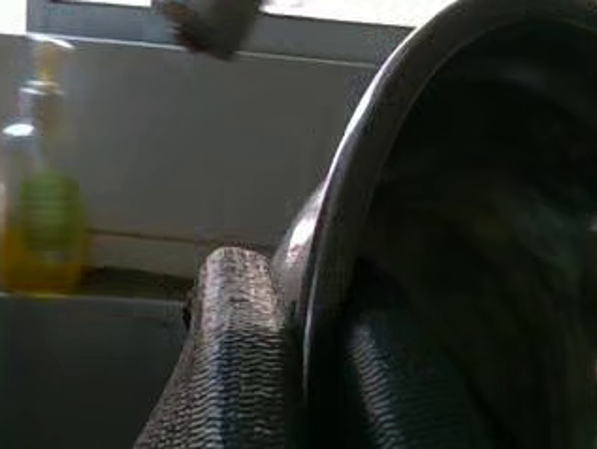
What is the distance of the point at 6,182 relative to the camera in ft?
1.776

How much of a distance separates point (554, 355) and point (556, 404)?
1.1 cm

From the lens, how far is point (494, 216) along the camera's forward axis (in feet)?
0.575

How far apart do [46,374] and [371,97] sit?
1.694 ft

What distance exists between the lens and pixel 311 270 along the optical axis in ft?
0.278

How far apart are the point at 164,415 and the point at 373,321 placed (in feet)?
0.078

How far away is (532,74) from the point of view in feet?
0.499

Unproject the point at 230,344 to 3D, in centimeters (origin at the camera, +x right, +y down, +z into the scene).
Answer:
(-0.6, 1.1, 7.2)

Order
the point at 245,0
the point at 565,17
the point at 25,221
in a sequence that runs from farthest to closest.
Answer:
1. the point at 25,221
2. the point at 245,0
3. the point at 565,17

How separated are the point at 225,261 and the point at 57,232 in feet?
1.602

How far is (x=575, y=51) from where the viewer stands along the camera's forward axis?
14.7cm

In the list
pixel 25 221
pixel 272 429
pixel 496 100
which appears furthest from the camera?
pixel 25 221

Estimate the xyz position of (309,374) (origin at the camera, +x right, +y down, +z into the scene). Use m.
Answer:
(0.001, 0.016, 0.080)

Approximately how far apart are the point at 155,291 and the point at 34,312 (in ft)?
0.305

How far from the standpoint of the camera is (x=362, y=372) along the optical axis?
7.3 cm

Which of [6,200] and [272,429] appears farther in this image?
[6,200]

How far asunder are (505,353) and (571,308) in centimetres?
2.0

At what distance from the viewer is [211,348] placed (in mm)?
72

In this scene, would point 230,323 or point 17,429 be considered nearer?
point 230,323

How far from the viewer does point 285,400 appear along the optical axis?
66 millimetres

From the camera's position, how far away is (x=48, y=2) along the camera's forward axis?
25.94 inches

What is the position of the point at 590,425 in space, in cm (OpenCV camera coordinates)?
(6.7, 4.7, 18.4)

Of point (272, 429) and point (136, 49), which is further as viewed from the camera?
point (136, 49)
